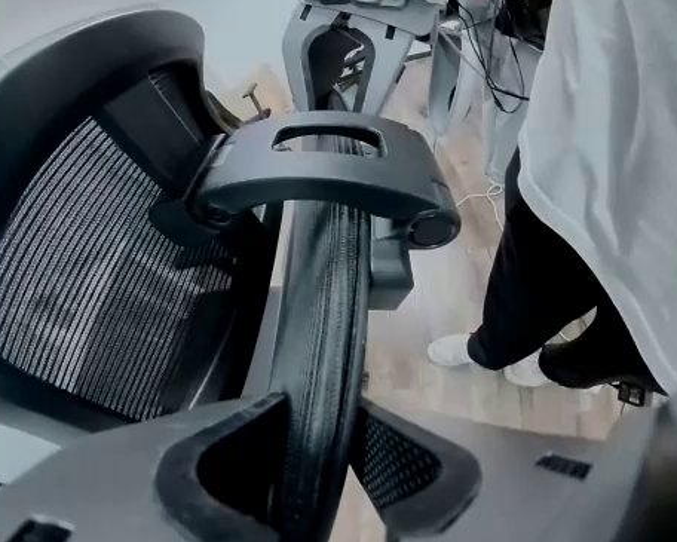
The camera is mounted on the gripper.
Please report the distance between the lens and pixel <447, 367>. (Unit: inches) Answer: 30 inches
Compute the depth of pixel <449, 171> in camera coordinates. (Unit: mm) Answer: 1216 millimeters
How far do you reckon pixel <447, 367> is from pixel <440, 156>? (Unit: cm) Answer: 122 centimeters
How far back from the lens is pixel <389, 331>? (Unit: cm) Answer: 89 centimeters
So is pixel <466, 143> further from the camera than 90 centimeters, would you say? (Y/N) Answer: Y
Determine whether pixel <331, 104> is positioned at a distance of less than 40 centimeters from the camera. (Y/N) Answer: Y
